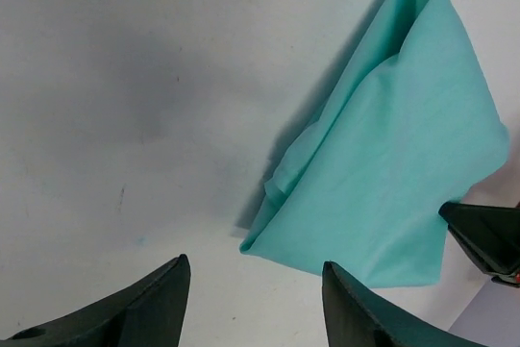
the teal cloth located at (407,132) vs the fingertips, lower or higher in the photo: higher
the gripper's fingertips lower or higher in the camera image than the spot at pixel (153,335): higher
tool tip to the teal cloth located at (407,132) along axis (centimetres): 13.2
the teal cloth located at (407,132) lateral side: right
